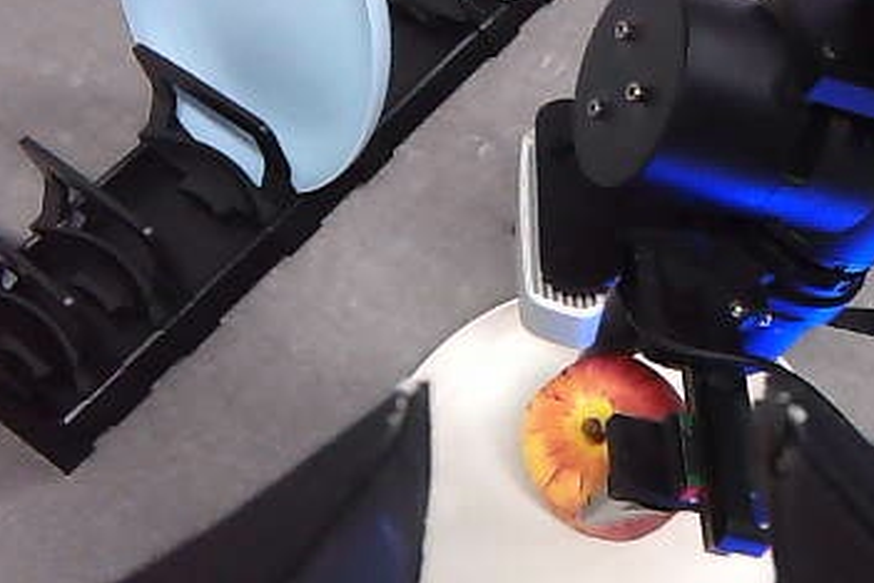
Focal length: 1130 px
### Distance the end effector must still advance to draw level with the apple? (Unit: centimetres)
Something like 27.5cm.

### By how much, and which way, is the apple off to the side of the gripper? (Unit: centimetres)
That's 1.3cm to the left.

